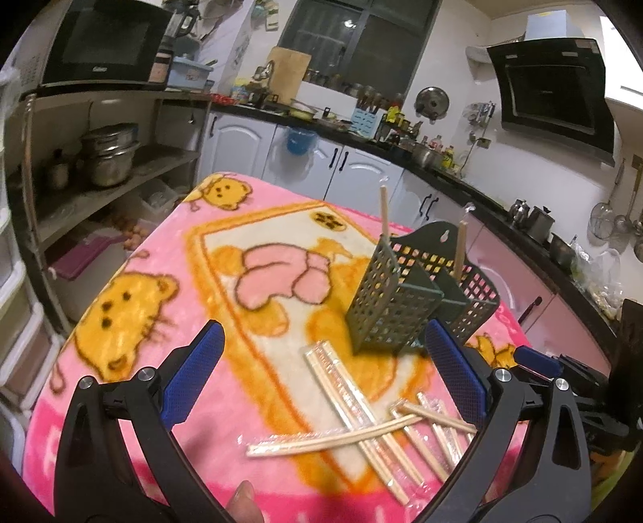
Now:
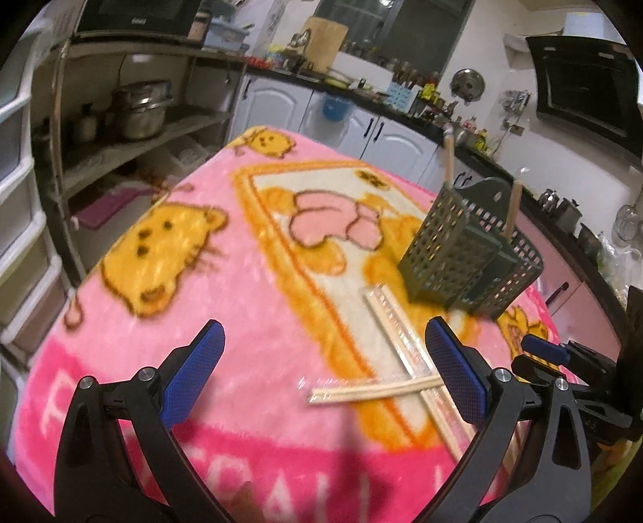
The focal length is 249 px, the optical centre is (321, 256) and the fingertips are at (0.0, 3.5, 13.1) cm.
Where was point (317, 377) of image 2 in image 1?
[255, 434]
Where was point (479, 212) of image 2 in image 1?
[424, 256]
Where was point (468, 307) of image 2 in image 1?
[419, 351]
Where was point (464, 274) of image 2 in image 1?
[407, 324]
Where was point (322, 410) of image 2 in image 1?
[261, 462]
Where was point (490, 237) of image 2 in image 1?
[430, 287]
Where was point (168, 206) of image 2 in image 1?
[127, 276]
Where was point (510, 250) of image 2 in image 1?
[458, 293]
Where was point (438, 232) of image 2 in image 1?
[376, 287]
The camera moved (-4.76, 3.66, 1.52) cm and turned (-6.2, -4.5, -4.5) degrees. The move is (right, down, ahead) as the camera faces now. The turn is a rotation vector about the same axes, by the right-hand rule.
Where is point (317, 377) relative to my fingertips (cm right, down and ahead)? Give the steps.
In image 1: (255, 434)
Lens distortion: too large to triangulate
Depth ≈ 16.3 cm
Right of the camera ≈ -0.3 cm
Down from the camera ≈ 8.7 cm
From the fingertips = (right, down, depth) − fingertips = (-0.3, 8.7, 16.3) − (0.0, 3.5, 13.1) = (-0.3, 5.2, 3.2) cm
Between the fingers? no
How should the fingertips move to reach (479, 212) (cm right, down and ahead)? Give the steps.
In image 1: (424, 256)
Lens distortion: too large to triangulate
Depth ≈ 26.8 cm
Right of the camera ≈ 20.2 cm
Down from the camera ≈ -5.6 cm
From the fingertips = (right, down, depth) − fingertips = (20.2, -5.6, 26.8) − (0.0, 3.5, 13.1) = (20.2, -9.1, 13.7) cm
Between the fingers? no
